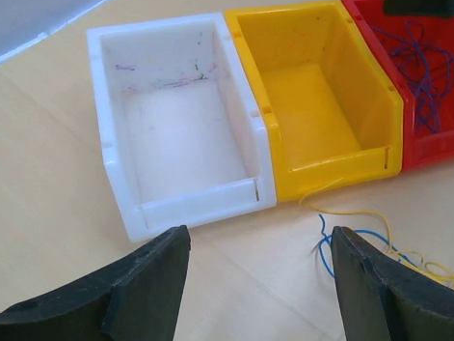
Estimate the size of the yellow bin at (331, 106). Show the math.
True size: about 18.2 cm
Edges: (298, 3), (349, 183)
Size in pixels = sqrt((349 - 298)^2 + (183 - 3)^2) = 187 px
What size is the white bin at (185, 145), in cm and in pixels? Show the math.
True size: about 18.5 cm
Edges: (154, 21), (204, 223)
Size in pixels = sqrt((204 - 154)^2 + (223 - 21)^2) = 208 px
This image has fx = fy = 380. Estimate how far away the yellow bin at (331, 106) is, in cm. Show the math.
Distance from the camera = focal length * true size / size in pixels = 380 * 18.2 / 187 = 37.0 cm
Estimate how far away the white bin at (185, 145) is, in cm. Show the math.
Distance from the camera = focal length * true size / size in pixels = 380 * 18.5 / 208 = 33.8 cm
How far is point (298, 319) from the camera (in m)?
0.31
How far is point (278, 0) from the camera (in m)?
0.49
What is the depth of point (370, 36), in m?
0.35
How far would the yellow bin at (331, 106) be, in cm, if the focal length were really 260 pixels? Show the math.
Distance from the camera = focal length * true size / size in pixels = 260 * 18.2 / 187 = 25.3 cm
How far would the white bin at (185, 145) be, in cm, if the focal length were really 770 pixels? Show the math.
Distance from the camera = focal length * true size / size in pixels = 770 * 18.5 / 208 = 68.5 cm
